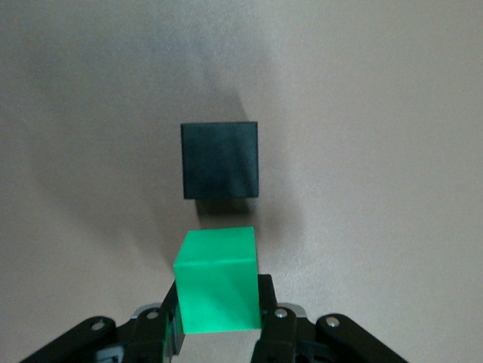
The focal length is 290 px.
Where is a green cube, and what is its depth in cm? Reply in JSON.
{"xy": [215, 264], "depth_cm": 11.7}
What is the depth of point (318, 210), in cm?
17.1
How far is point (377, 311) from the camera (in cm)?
17.9
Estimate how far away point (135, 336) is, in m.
0.10
